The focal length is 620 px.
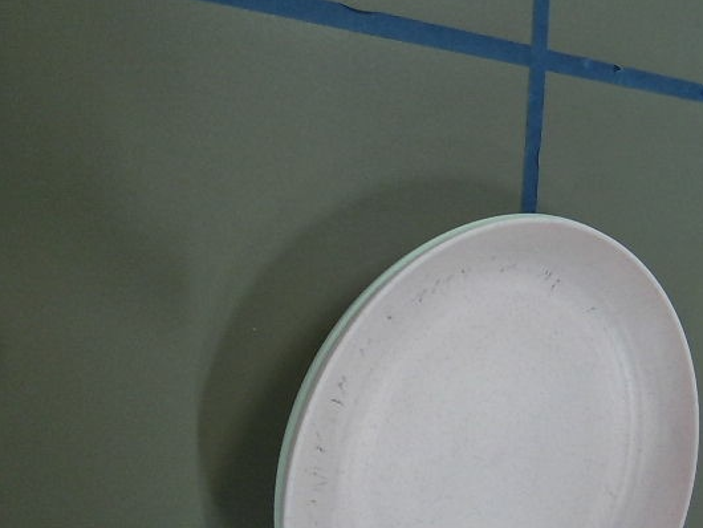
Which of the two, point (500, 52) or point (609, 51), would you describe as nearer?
point (500, 52)

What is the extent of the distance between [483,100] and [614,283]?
10.5 cm

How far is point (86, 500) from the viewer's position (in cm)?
22.5

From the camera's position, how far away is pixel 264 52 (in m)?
0.24

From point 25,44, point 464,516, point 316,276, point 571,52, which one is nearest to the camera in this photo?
point 25,44

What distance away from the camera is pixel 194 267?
0.23m

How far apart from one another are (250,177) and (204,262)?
3.7 cm

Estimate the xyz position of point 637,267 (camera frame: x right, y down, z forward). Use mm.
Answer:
(133, 2, 282)

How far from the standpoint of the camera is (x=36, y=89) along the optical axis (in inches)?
8.22

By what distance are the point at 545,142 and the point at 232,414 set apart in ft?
0.63

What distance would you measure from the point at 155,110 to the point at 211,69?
0.03 metres

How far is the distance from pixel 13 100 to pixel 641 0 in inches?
11.49

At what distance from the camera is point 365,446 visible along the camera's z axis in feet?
0.83

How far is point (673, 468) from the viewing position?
0.31 metres

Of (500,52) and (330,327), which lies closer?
(330,327)

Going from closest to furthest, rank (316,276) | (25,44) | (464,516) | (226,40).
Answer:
(25,44) < (226,40) < (316,276) < (464,516)

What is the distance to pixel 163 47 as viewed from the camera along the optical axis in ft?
0.73

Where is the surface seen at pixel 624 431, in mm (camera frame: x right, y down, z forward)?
(140, 86, 310)

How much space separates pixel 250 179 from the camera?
0.24 m

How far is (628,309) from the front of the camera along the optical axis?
0.962 ft

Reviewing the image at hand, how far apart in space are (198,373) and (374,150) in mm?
114

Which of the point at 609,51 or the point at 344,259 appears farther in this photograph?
the point at 609,51

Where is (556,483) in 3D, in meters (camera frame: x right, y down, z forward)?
(0.101, 0.108, 0.297)
